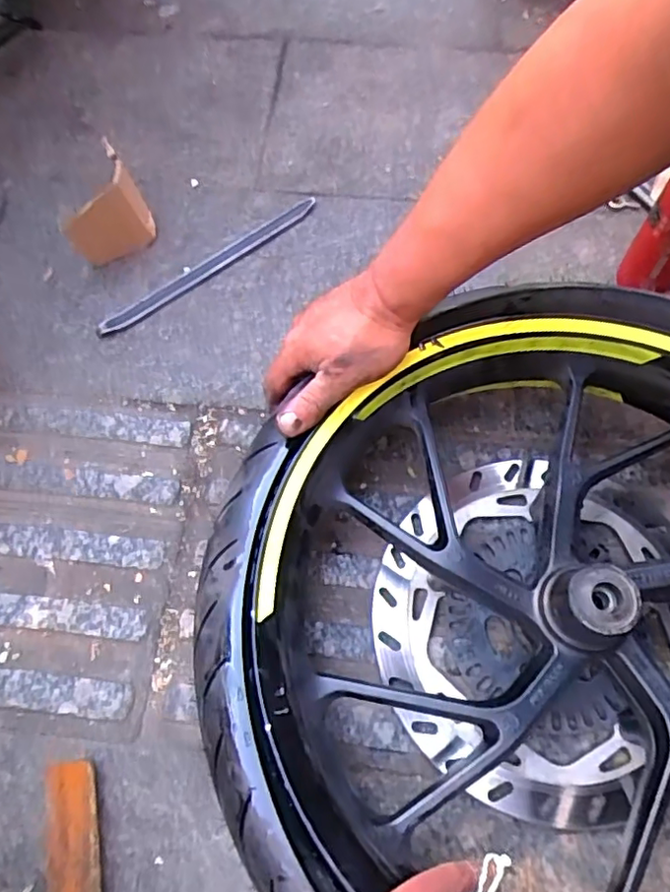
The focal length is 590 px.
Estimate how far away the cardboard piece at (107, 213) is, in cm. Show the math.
Endpoints: (102, 139), (156, 235)
True span ≈ 12.4 cm
Span in the image = √((156 - 102)² + (235 - 139)²) = 110 px
Distance = focal length × true span / span in the image = 590 × 12.4 / 110 = 66.5 cm
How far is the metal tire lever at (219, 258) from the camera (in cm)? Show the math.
Endpoints: (97, 336), (316, 203)
True span ≈ 28.5 cm
Span in the image = √((316 - 97)² + (336 - 203)²) = 256 px
Distance = focal length × true span / span in the image = 590 × 28.5 / 256 = 65.7 cm
